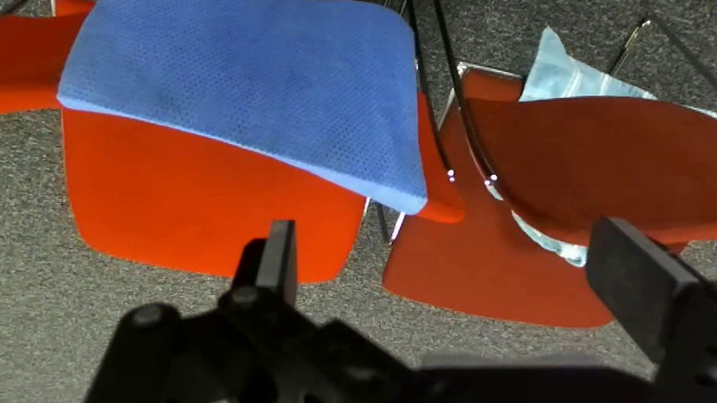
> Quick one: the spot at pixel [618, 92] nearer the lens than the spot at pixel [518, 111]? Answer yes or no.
No
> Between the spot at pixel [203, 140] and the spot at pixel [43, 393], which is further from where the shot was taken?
The spot at pixel [43, 393]
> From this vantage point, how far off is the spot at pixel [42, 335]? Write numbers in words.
One thousand seven hundred ten millimetres
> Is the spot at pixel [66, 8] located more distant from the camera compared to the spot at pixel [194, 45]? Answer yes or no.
Yes
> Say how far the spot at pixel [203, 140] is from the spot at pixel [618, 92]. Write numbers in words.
Five hundred sixty-one millimetres
